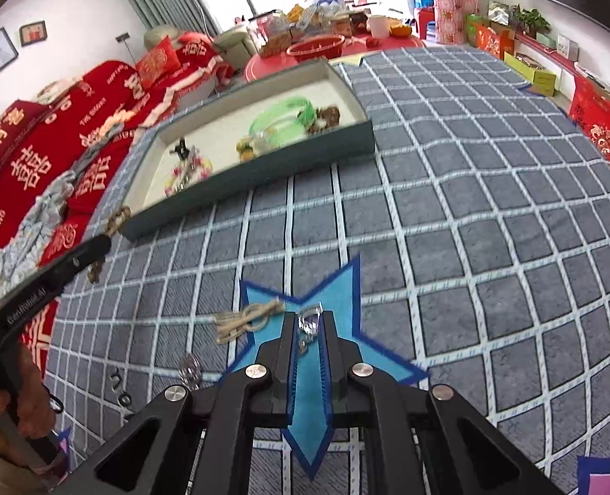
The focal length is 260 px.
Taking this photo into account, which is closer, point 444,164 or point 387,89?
point 444,164

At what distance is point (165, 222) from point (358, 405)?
258mm

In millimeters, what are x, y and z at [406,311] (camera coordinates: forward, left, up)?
(142, -59, -37)

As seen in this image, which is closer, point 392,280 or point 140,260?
point 392,280

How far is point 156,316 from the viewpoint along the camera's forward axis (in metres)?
0.20

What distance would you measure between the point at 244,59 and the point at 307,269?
2573 mm

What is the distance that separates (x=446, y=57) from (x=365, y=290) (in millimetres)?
418

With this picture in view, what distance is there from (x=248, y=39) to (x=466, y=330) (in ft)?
8.66

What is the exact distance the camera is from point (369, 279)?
0.523ft

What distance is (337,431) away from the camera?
0.385 feet

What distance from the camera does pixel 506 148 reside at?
7.00 inches

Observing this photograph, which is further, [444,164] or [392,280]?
[444,164]

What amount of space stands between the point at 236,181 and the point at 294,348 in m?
0.17

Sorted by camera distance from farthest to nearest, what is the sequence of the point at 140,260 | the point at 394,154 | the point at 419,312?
the point at 140,260 > the point at 394,154 > the point at 419,312

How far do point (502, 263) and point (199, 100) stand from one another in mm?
1979

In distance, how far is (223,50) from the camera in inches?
70.25

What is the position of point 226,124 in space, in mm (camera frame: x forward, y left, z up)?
(334, 111, 176)

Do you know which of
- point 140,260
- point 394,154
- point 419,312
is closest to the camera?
point 419,312

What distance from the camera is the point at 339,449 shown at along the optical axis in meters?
0.11

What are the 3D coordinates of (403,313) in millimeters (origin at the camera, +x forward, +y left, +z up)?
(142, -57, -38)

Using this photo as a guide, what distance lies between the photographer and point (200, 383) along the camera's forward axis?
0.15 meters

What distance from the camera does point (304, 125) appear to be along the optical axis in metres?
0.23

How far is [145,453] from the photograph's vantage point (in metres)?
0.04
